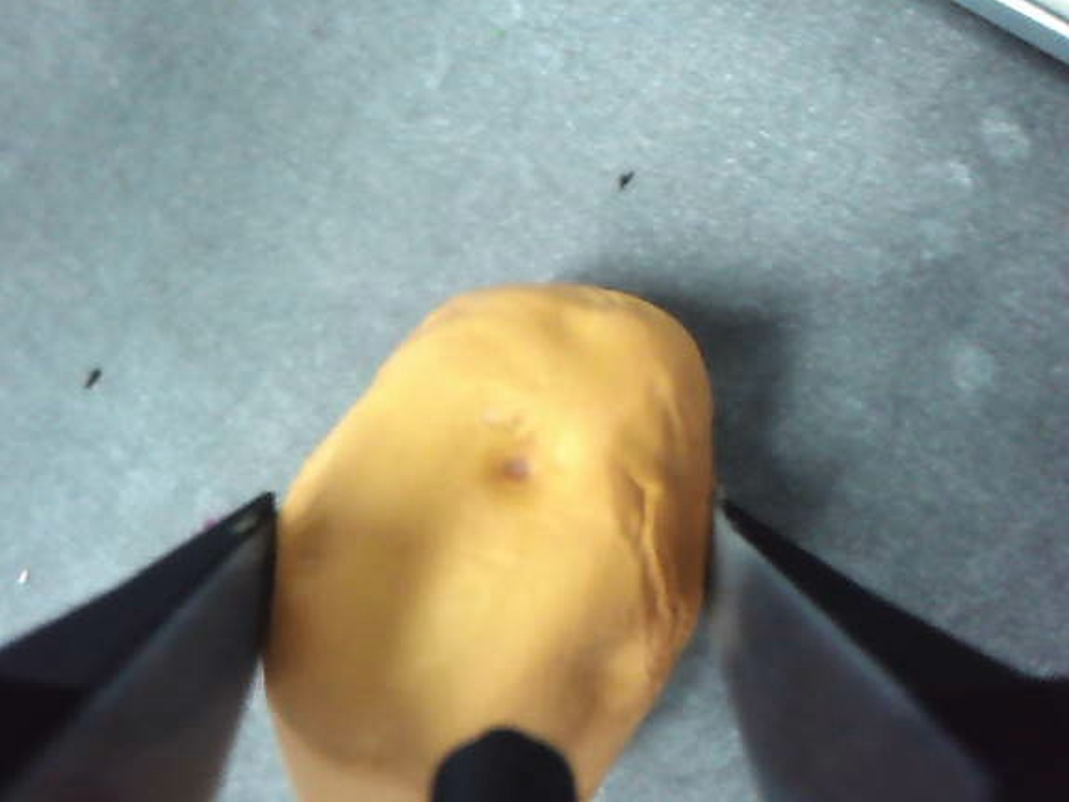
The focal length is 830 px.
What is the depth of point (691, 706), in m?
0.147
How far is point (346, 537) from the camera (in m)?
0.103
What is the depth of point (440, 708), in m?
0.094
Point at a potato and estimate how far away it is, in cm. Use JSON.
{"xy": [494, 533], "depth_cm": 10.0}
